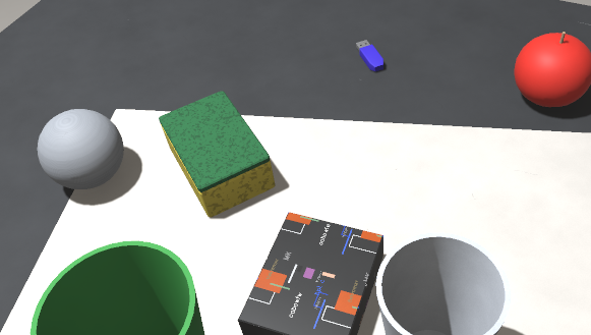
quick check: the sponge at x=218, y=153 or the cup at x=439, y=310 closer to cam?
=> The cup.
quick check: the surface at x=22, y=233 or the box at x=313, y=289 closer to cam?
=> The box at x=313, y=289.
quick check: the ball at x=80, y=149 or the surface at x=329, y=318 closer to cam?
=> The surface at x=329, y=318.
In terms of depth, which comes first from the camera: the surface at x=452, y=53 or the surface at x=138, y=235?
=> The surface at x=138, y=235.
